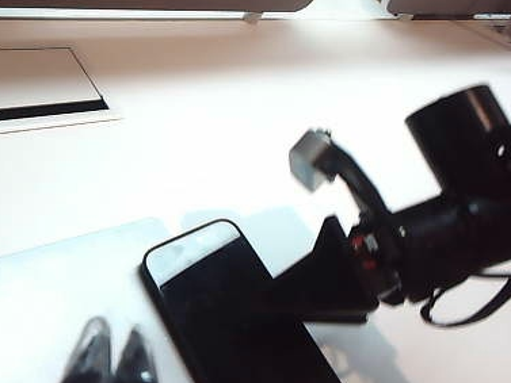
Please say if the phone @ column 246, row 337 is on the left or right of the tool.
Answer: Right, that's it.
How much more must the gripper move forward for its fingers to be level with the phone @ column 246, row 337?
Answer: The phone @ column 246, row 337 is 23.6 centimetres ahead.
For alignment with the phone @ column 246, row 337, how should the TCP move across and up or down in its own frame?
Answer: Go 5.6 centimetres right and 27.1 centimetres down.
